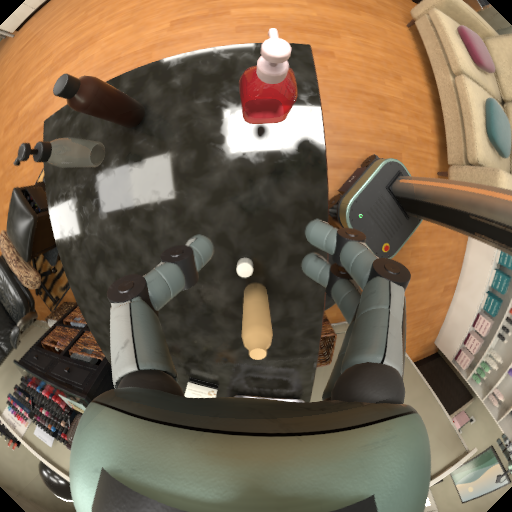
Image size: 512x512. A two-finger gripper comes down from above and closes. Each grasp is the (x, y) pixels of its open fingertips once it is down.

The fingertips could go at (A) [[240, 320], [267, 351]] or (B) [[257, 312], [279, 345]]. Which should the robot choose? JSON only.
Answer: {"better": "A", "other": "slips"}

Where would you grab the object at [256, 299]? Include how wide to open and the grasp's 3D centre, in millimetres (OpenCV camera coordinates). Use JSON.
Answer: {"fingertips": [[234, 335], [279, 334]], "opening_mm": 62, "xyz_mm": [1, 109, 271]}

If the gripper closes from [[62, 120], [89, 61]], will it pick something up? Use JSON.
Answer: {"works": true}

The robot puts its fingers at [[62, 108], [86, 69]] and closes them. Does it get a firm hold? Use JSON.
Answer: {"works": true}

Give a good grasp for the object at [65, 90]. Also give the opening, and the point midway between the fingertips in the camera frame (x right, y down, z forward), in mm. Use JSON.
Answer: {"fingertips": [[69, 111], [90, 71]], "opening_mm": 55, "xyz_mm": [-212, -198, 125]}

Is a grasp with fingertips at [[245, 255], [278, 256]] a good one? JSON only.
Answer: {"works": false, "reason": "finger_hits_object"}

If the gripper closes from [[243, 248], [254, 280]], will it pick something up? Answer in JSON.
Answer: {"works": false, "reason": "blocked"}

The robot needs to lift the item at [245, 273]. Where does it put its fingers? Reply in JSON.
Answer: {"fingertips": [[228, 267], [262, 263]]}

